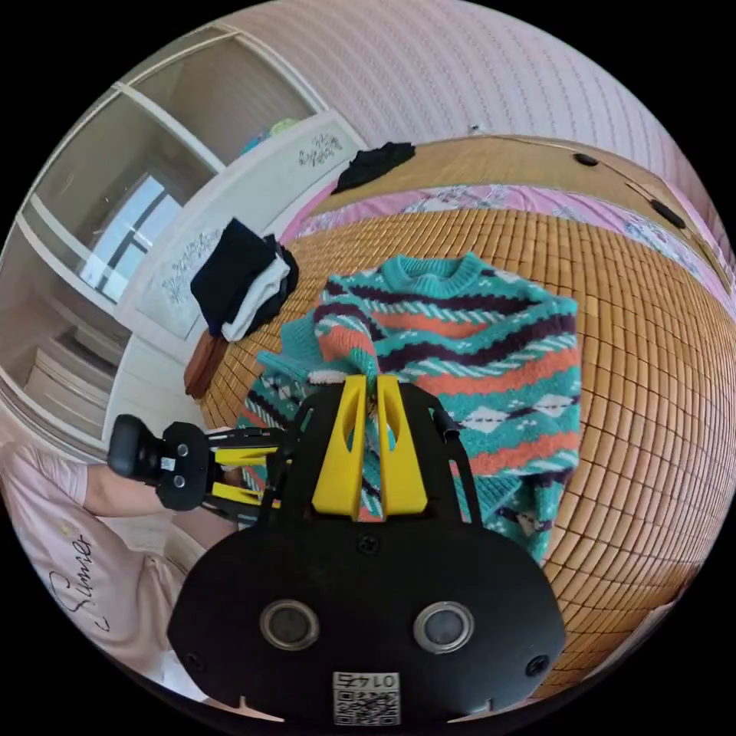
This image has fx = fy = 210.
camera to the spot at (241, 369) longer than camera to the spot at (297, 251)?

No.

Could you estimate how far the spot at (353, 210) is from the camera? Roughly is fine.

I'd estimate 30in.

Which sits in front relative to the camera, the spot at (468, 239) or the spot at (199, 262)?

The spot at (468, 239) is closer.

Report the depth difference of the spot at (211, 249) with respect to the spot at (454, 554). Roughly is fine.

About 32in further away.

